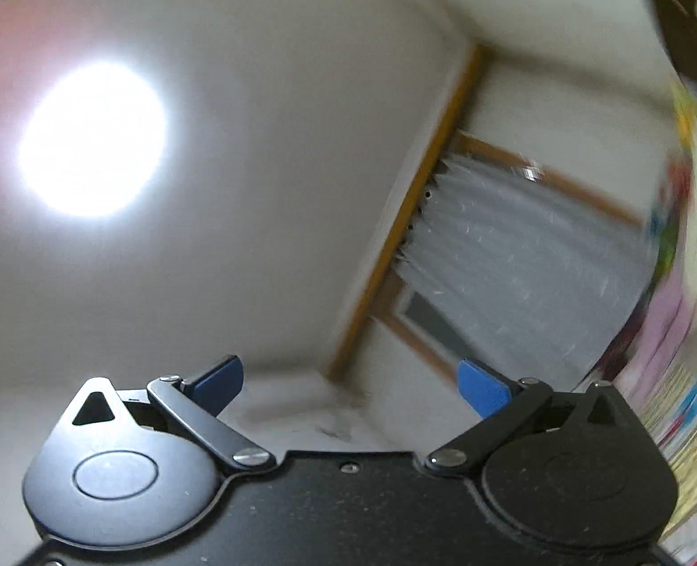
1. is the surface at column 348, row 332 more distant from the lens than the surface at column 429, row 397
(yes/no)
yes
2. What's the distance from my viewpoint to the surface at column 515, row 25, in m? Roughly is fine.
about 1.3 meters
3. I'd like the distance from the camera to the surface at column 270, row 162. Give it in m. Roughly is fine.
about 1.7 meters
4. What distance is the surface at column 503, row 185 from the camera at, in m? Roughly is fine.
about 1.8 meters
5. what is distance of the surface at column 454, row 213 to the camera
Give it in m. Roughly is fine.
about 2.1 meters
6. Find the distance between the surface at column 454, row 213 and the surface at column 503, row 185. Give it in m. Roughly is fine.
about 0.4 meters
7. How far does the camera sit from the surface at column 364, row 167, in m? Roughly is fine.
about 2.0 meters
